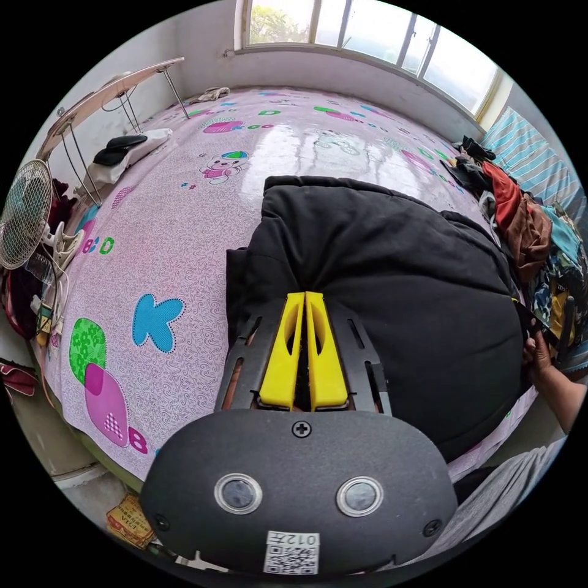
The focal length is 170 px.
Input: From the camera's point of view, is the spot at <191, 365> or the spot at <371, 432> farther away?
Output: the spot at <191, 365>
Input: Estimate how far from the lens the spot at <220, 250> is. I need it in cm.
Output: 20.4 centimetres
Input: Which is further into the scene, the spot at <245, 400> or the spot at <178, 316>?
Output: the spot at <178, 316>
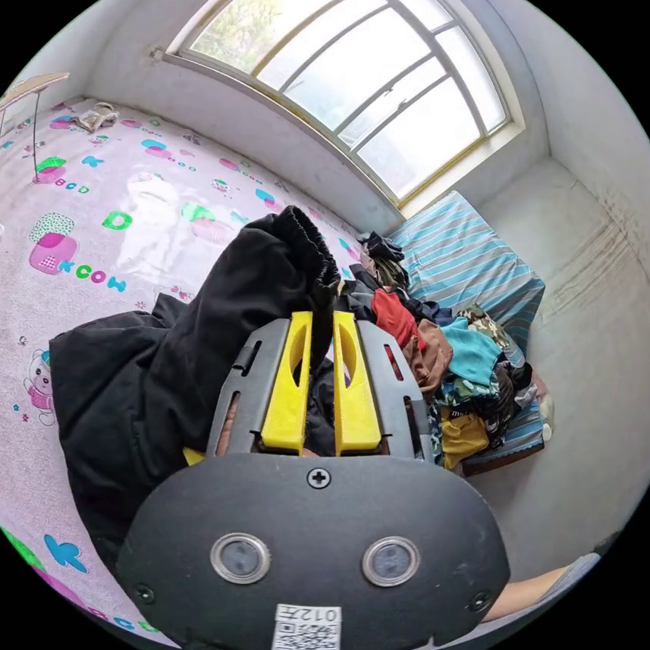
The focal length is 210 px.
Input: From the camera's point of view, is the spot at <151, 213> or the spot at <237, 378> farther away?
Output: the spot at <151, 213>
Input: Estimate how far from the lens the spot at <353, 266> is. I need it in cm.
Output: 121.5 centimetres
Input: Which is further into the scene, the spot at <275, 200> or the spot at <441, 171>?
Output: the spot at <441, 171>
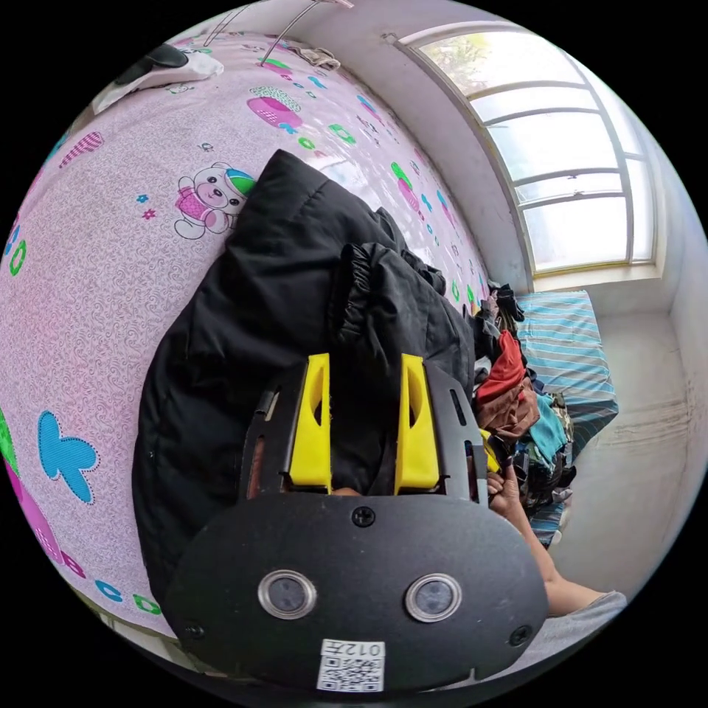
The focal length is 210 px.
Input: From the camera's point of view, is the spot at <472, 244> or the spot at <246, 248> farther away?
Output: the spot at <472, 244>
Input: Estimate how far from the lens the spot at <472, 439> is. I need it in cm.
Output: 7.1 centimetres
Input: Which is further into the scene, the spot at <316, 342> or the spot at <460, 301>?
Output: the spot at <460, 301>
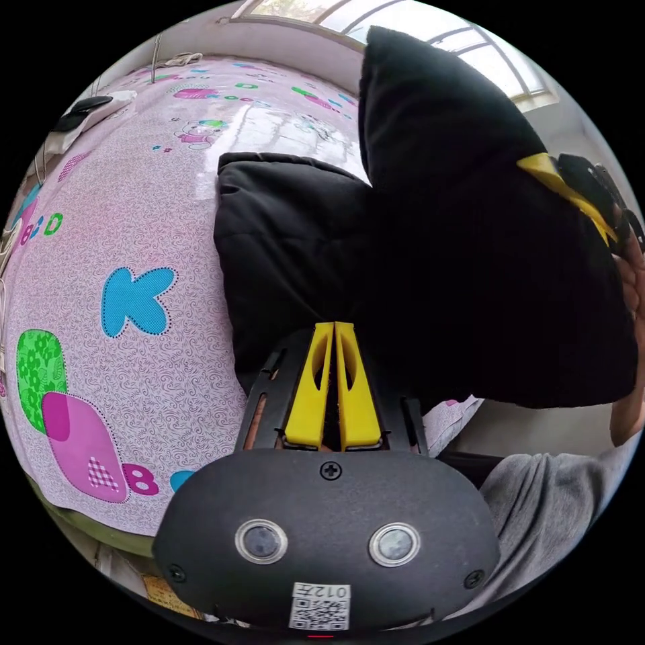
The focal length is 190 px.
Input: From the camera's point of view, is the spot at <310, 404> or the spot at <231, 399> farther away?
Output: the spot at <231, 399>
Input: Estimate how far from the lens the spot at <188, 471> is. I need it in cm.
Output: 11.4 centimetres
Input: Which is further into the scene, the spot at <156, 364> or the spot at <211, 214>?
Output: the spot at <211, 214>
